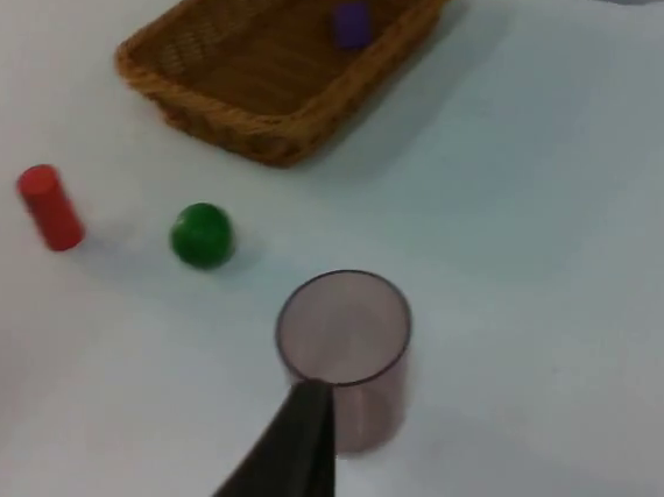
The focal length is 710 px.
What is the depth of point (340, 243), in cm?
52.1
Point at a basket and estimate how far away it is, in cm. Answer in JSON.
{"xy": [242, 66], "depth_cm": 66.4}
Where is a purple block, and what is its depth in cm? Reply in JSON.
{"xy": [351, 14], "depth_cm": 66.6}
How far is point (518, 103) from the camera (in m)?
0.615
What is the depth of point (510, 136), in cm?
58.6
